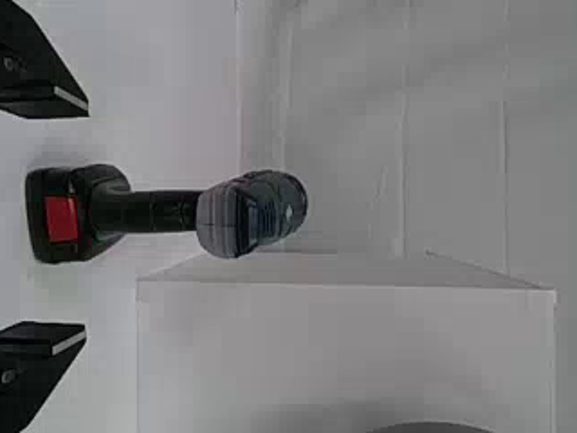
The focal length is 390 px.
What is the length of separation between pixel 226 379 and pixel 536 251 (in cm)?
85.2

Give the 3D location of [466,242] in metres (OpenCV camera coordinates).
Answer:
(0.419, 0.062, 0.958)

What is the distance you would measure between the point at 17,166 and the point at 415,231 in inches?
34.40

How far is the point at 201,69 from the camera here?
65.5 centimetres

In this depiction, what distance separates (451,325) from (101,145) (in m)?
0.364

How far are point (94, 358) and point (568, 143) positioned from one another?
42.06 inches

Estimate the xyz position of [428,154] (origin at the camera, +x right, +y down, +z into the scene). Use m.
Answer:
(0.333, -0.149, 0.965)

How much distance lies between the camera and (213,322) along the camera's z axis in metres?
0.391

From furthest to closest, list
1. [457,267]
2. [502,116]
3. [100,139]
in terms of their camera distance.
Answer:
[502,116] > [457,267] > [100,139]

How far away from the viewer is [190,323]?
0.392m

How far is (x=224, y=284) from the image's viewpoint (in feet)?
1.282

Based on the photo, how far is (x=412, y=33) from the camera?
38.26 inches

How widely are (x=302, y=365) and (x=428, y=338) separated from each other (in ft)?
0.404

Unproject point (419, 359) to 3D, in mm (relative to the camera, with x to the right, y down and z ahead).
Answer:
(124, 137, 380)

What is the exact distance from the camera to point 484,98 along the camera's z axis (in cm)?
96.1

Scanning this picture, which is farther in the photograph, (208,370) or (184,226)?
(208,370)

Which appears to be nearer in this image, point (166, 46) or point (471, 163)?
point (166, 46)

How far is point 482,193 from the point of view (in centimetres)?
95.8

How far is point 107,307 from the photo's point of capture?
0.342 meters

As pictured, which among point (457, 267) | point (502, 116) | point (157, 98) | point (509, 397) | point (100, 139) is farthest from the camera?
point (502, 116)

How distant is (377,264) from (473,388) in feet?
0.662

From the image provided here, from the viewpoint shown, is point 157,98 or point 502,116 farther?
point 502,116

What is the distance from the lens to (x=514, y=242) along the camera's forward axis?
0.952m
